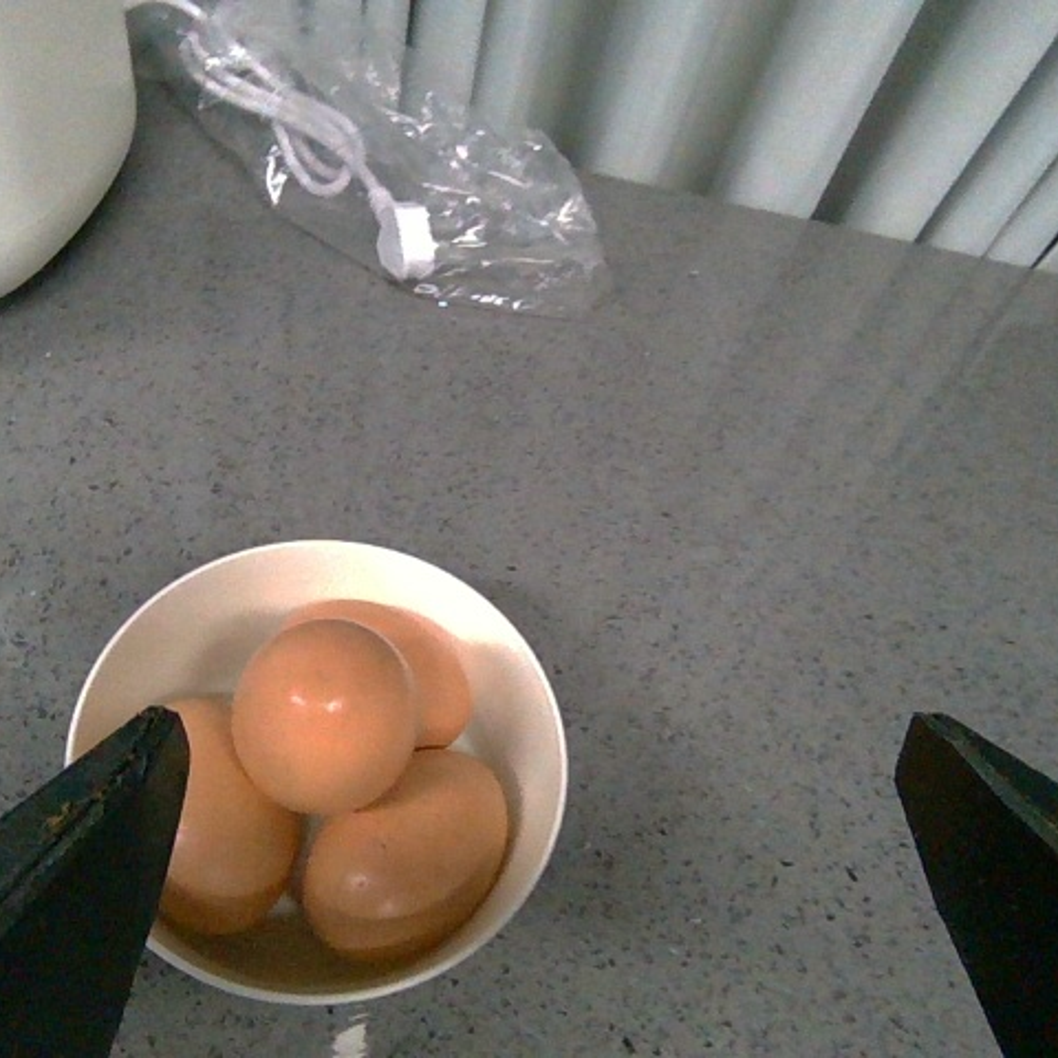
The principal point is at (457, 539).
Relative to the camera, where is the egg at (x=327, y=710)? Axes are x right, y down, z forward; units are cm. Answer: (-2.7, 3.5, 18.0)
